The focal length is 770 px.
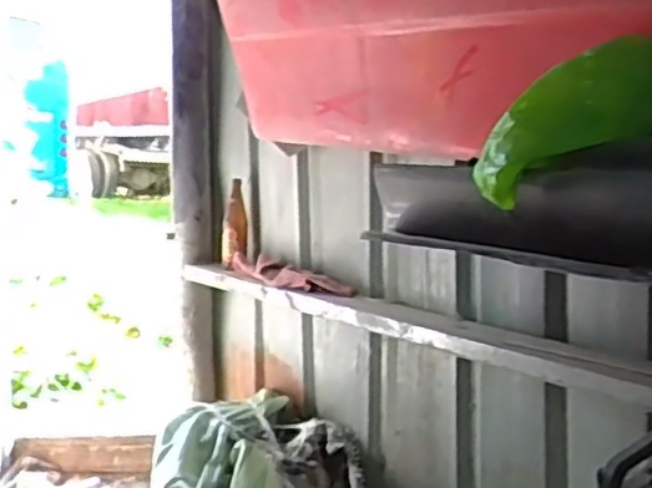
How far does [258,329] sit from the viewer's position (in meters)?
2.105

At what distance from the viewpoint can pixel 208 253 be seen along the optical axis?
2.181 m

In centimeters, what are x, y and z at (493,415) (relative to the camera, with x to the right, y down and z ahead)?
(32.6, 33.5, 149.9)

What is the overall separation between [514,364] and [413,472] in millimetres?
464

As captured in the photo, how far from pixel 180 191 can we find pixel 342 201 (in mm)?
655

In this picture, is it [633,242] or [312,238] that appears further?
[312,238]

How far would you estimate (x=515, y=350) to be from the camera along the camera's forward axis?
1332 mm

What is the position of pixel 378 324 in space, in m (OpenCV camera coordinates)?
(0.110, 0.168, 1.617)

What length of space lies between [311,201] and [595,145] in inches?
42.70

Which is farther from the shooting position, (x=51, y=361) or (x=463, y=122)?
(x=51, y=361)

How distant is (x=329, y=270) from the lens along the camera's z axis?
1.864 metres

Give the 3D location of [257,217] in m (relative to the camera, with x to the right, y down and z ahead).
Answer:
(-0.183, -0.072, 2.085)

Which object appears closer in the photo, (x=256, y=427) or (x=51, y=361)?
(x=256, y=427)

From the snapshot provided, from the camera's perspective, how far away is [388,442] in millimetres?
1730

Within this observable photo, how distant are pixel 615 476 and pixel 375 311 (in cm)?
68.5

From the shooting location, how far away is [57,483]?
7.707 feet

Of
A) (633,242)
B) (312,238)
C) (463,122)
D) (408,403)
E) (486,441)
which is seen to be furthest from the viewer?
(312,238)

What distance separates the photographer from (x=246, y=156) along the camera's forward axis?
83.09 inches

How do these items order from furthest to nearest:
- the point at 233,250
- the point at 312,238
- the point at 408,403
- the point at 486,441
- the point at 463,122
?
the point at 233,250 → the point at 312,238 → the point at 408,403 → the point at 486,441 → the point at 463,122

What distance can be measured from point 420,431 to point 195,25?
1.288 meters

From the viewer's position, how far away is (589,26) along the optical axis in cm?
114.2

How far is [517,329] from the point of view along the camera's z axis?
142.7 centimetres

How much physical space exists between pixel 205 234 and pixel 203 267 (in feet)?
0.316
